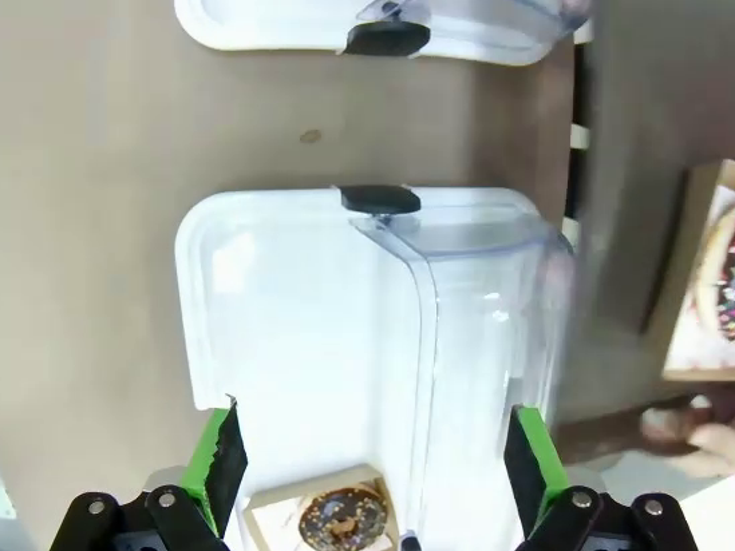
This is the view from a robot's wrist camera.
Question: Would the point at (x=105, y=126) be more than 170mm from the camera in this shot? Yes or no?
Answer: yes

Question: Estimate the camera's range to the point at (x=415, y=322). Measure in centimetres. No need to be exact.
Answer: It's roughly 43cm from the lens.

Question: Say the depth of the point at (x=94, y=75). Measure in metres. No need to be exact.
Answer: Approximately 0.31m.

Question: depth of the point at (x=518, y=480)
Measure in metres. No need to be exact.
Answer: It's about 0.12m away.

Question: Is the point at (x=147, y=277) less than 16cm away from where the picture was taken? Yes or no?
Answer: no

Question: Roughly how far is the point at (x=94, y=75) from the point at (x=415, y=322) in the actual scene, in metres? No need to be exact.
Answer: Best guess: 0.34m.

